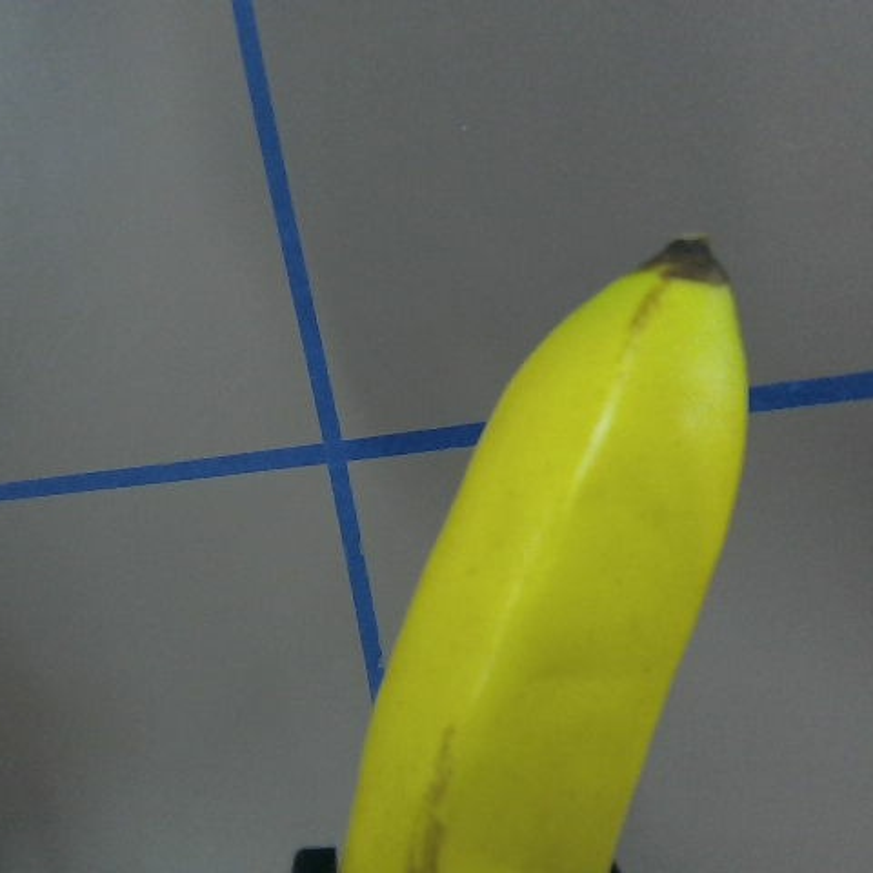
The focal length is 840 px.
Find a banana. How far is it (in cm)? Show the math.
Pixel: (550, 622)
Edges: (445, 527), (695, 616)
Size in pixels = √((695 − 445)² + (616 − 527)²) = 265 px
Real size ≈ 3.8 cm
Distance from the camera = focal length × real size / size in pixels = 840 × 3.8 / 265 = 12.0 cm
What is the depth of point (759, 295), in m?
0.312
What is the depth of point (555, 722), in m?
0.115
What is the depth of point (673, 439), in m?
0.116
